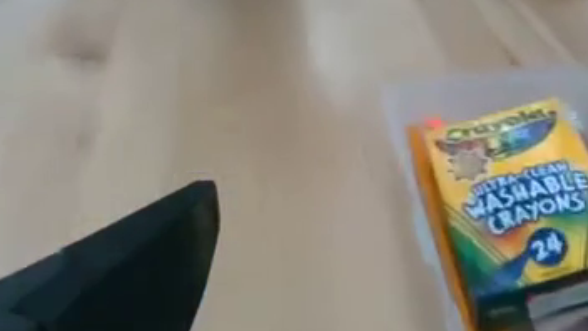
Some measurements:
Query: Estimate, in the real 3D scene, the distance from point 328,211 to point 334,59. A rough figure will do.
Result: approx 0.13 meters
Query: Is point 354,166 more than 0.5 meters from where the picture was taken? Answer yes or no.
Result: no
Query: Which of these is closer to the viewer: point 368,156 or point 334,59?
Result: Point 368,156 is nearer.
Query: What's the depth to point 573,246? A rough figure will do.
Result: About 0.21 meters.
